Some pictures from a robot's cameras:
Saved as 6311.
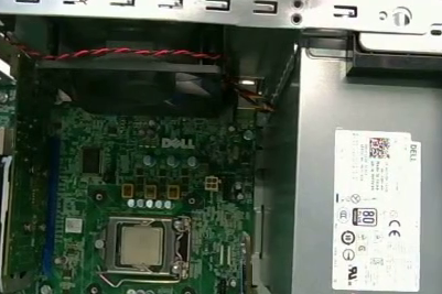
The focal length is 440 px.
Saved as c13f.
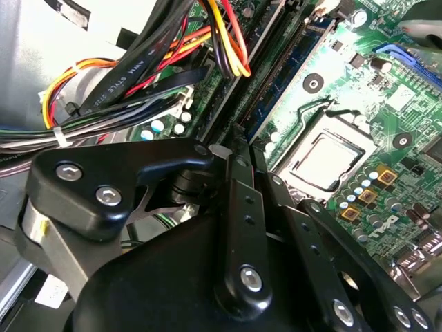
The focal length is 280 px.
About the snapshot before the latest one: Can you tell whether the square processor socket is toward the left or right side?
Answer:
left
